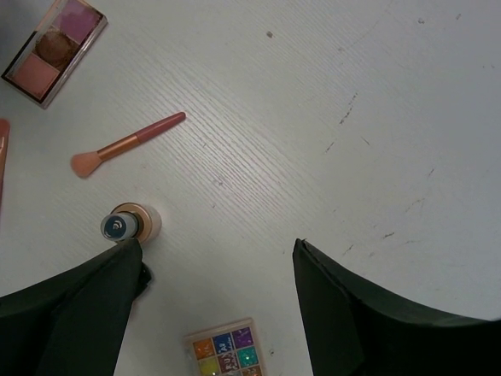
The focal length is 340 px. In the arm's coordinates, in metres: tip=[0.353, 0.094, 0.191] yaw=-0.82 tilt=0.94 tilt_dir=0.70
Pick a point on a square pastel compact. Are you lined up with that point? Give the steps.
Square pastel compact: pixel (72, 25)
Going straight down, the gripper lands at: (212, 237)
Error right in the picture: about -0.138 m
Error up in the picture: about 0.201 m
Picture right, in the arm's axes = (cos(yaw), sin(yaw)) = (cos(-0.82), sin(-0.82)) = (0.682, -0.731)
Picture up, in the arm's axes = (-sin(yaw), cos(yaw)) = (0.731, 0.682)
Move = error right * picture right + error up * picture up = -0.138 * (0.682, -0.731) + 0.201 * (0.731, 0.682) = (0.053, 0.238) m
Goal = tip + move = (0.353, 0.094) + (0.053, 0.238) = (0.406, 0.332) m
Distance to move = sqrt(0.053^2 + 0.238^2) = 0.244 m
Lined up (within 0.02 m)? 0.244 >= 0.02, so no
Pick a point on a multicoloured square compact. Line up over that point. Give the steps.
Multicoloured square compact: pixel (225, 356)
Going straight down, the gripper lands at: (212, 237)
Error right in the picture: about 0.015 m
Error up in the picture: about -0.115 m
Picture right, in the arm's axes = (cos(yaw), sin(yaw)) = (cos(-0.82), sin(-0.82)) = (0.682, -0.731)
Picture up, in the arm's axes = (-sin(yaw), cos(yaw)) = (0.731, 0.682)
Move = error right * picture right + error up * picture up = 0.015 * (0.682, -0.731) + (-0.115) * (0.731, 0.682) = (-0.074, -0.089) m
Goal = tip + move = (0.353, 0.094) + (-0.074, -0.089) = (0.279, 0.005) m
Distance to move = sqrt((-0.074)^2 + (-0.089)^2) = 0.116 m
Lined up already (within 0.02 m)? 0.116 >= 0.02, so no
